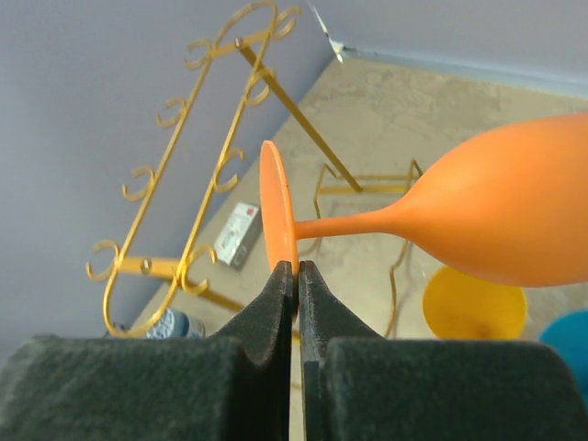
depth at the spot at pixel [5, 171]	573 millimeters
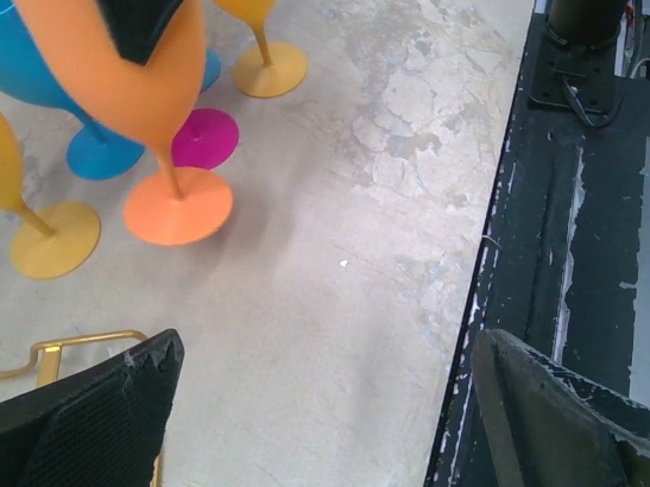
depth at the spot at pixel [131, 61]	239 millimeters
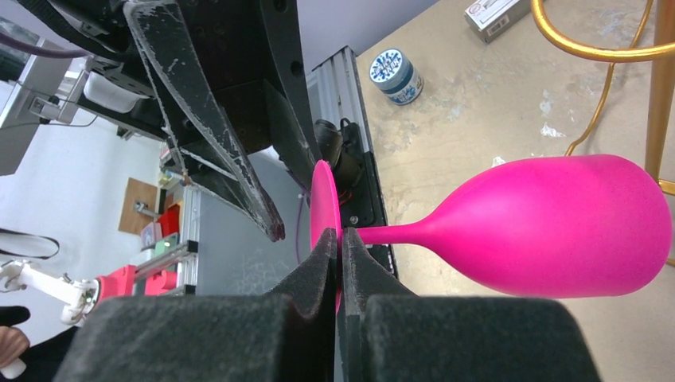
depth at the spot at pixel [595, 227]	155 millimeters
